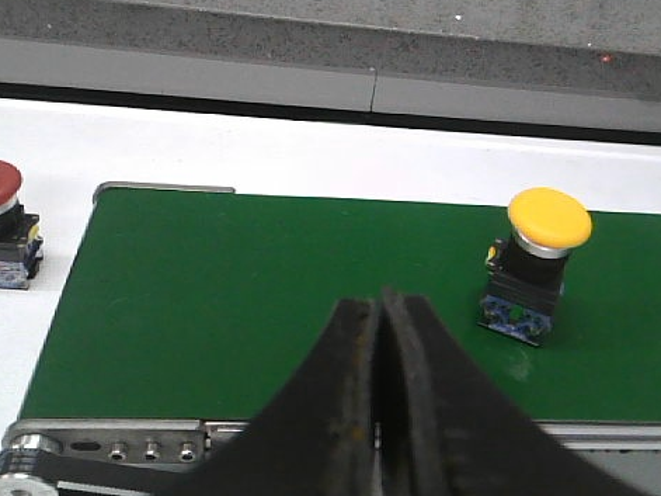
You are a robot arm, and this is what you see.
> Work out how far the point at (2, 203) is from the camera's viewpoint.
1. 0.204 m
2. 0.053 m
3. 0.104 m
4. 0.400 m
4.
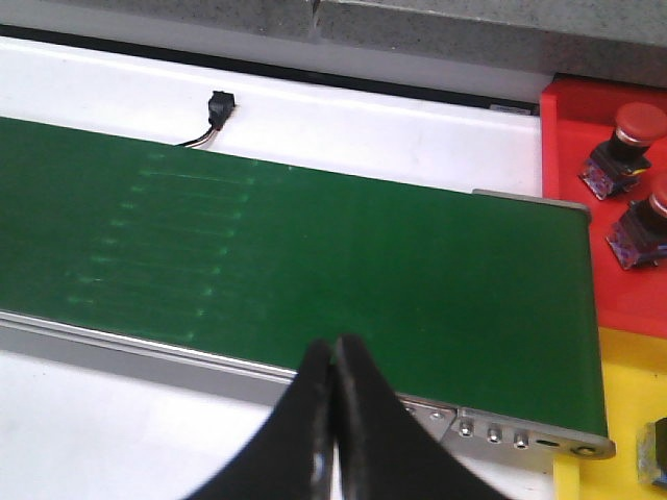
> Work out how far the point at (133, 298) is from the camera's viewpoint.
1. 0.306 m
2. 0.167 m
1.
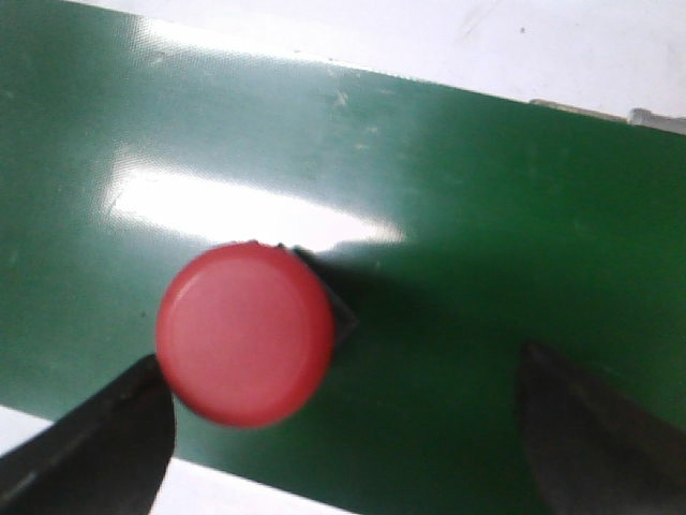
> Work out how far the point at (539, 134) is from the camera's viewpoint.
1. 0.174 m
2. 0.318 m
1.
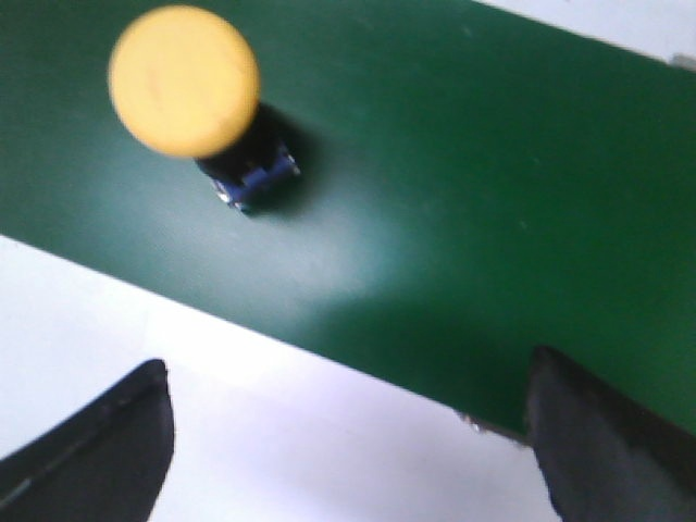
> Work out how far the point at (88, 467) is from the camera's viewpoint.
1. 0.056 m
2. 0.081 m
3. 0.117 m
2.
